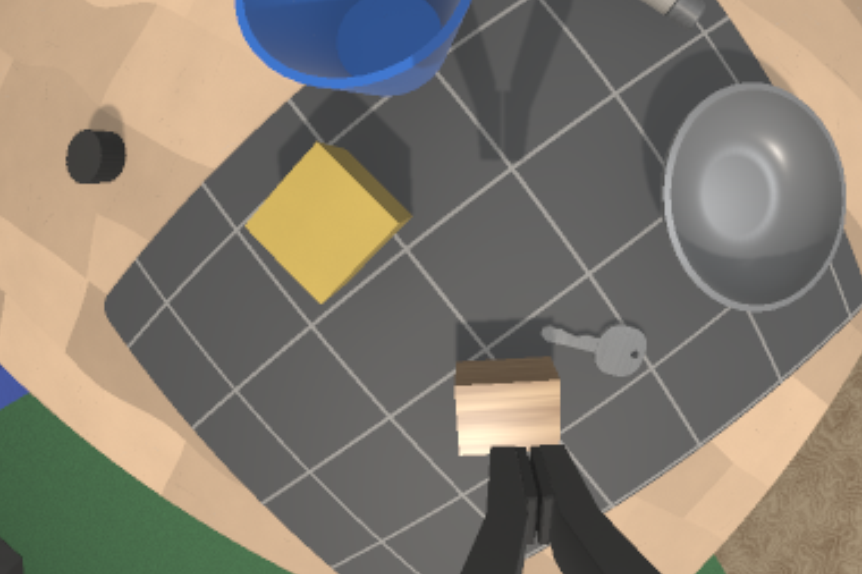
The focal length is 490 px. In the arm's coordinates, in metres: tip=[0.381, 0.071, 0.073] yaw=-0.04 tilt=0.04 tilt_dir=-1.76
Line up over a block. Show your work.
Block: pixel (506, 404)
Spot straight below the gripper: (499, 329)
Gap right in the picture ≈ 0.001 m
Gap up in the picture ≈ -0.024 m
Picture right, in the arm's axes = (cos(yaw), sin(yaw)) = (cos(-0.04), sin(-0.04)) = (0.999, -0.040)
Picture up, in the arm's axes = (-sin(yaw), cos(yaw)) = (0.040, 0.999)
Move = gap right * picture right + gap up * picture up = 0.001 * (0.999, -0.040) + (-0.024) * (0.040, 0.999) = (0.000, -0.024) m
Target = tip + move = (0.381, 0.071) + (0.000, -0.024) = (0.381, 0.047) m
Distance to move = sqrt(0.000^2 + (-0.024)^2) = 0.024 m
Lined up before the move (within 0.02 m)? 0.024 >= 0.02, so no
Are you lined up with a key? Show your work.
Key: pixel (606, 345)
Spot straight below the gripper: (499, 329)
Gap right in the picture ≈ 0.049 m
Gap up in the picture ≈ -0.008 m
Picture right, in the arm's axes = (cos(yaw), sin(yaw)) = (cos(-0.04), sin(-0.04)) = (0.999, -0.040)
Picture up, in the arm's axes = (-sin(yaw), cos(yaw)) = (0.040, 0.999)
Move = gap right * picture right + gap up * picture up = 0.049 * (0.999, -0.040) + (-0.008) * (0.040, 0.999) = (0.049, -0.010) m
Target = tip + move = (0.381, 0.071) + (0.049, -0.010) = (0.430, 0.061) m
Distance to move = sqrt(0.049^2 + (-0.010)^2) = 0.050 m
Lined up (within 0.02 m)? 0.050 >= 0.02, so no
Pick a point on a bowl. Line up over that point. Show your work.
Bowl: pixel (754, 196)
Spot straight below the gripper: (499, 329)
Gap right in the picture ≈ 0.122 m
Gap up in the picture ≈ 0.065 m
Picture right, in the arm's axes = (cos(yaw), sin(yaw)) = (cos(-0.04), sin(-0.04)) = (0.999, -0.040)
Picture up, in the arm's axes = (-sin(yaw), cos(yaw)) = (0.040, 0.999)
Move = gap right * picture right + gap up * picture up = 0.122 * (0.999, -0.040) + 0.065 * (0.040, 0.999) = (0.124, 0.060) m
Target = tip + move = (0.381, 0.071) + (0.124, 0.060) = (0.505, 0.131) m
Distance to move = sqrt(0.124^2 + 0.060^2) = 0.138 m
Lined up before the move (within 0.02 m)? 0.138 >= 0.02, so no
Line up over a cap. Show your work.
Cap: pixel (96, 157)
Spot straight below the gripper: (499, 329)
Gap right in the picture ≈ -0.195 m
Gap up in the picture ≈ 0.090 m
Picture right, in the arm's axes = (cos(yaw), sin(yaw)) = (cos(-0.04), sin(-0.04)) = (0.999, -0.040)
Picture up, in the arm's axes = (-sin(yaw), cos(yaw)) = (0.040, 0.999)
Move = gap right * picture right + gap up * picture up = -0.195 * (0.999, -0.040) + 0.090 * (0.040, 0.999) = (-0.191, 0.098) m
Target = tip + move = (0.381, 0.071) + (-0.191, 0.098) = (0.190, 0.169) m
Distance to move = sqrt((-0.191)^2 + 0.098^2) = 0.215 m
Lined up before the move (within 0.02 m)? 0.215 >= 0.02, so no
